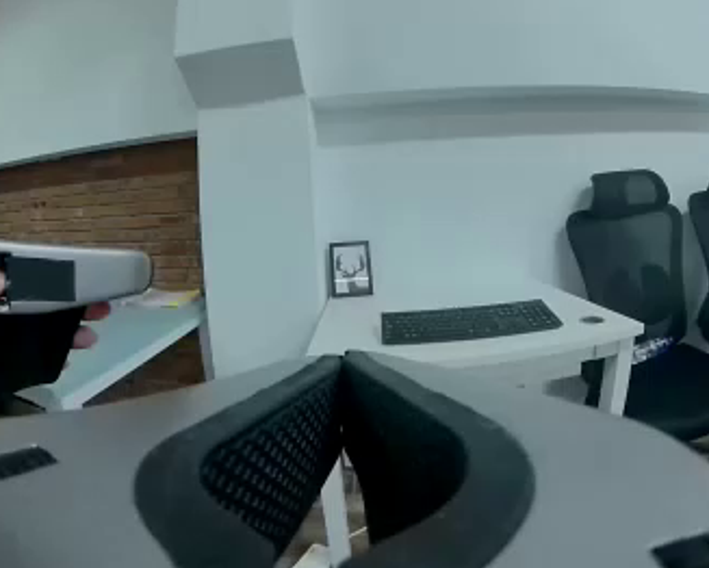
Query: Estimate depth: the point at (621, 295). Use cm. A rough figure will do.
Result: The camera is 108 cm from the point at (621, 295).
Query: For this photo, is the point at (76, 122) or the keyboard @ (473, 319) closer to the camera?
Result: The keyboard @ (473, 319) is in front.
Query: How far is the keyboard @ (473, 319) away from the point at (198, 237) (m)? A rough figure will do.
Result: It's about 1.08 m.
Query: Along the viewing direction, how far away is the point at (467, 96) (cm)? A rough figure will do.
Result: 105 cm, roughly.
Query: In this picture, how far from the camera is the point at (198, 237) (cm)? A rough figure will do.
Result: It's roughly 127 cm from the lens.
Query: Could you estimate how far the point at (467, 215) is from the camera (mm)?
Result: 1197 mm, roughly.
